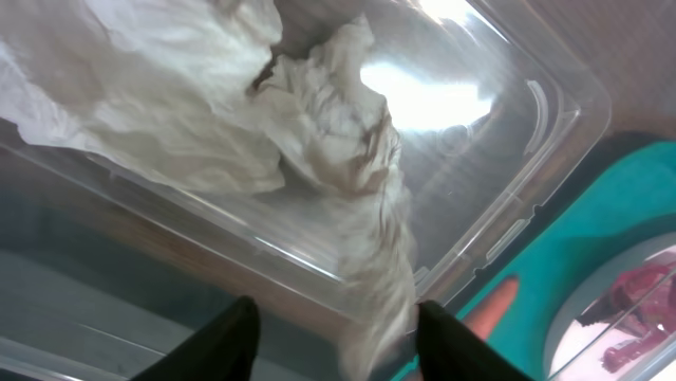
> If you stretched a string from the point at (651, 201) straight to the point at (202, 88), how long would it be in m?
0.27 metres
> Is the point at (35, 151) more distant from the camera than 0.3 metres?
No
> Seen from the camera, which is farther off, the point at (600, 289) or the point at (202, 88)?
The point at (600, 289), it's more distant.
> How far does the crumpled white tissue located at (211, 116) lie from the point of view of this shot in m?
It's roughly 0.16 metres from the lens.
